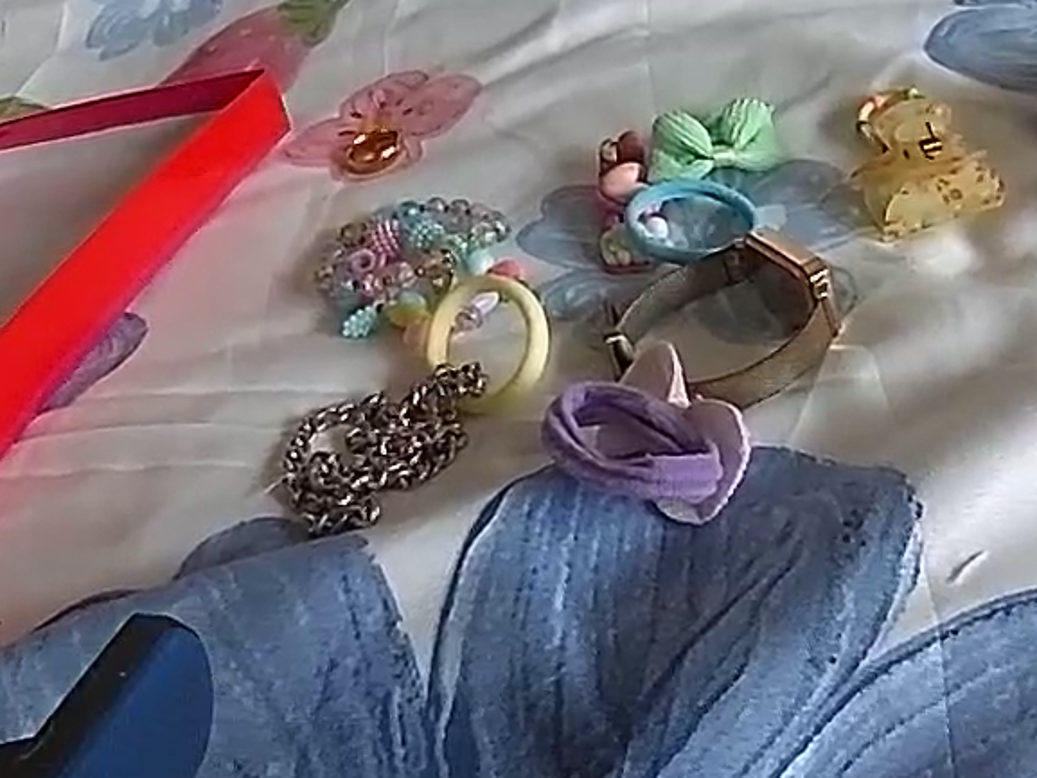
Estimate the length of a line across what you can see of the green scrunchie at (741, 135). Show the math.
True size ≈ 4.0 cm
Opposite edges: (651, 145), (775, 131)
Size in the image = √((775 - 651)² + (145 - 131)²) = 125 px
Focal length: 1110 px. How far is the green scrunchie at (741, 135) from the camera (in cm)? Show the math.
Distance = focal length · true size / size in the image = 1110 · 4.0 / 125 = 35.5 cm
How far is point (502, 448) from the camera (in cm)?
26.8
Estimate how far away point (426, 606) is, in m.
0.215
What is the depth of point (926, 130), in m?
0.322
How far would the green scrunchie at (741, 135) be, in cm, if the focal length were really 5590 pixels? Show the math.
Distance = focal length · true size / size in the image = 5590 · 4.0 / 125 = 178.9 cm
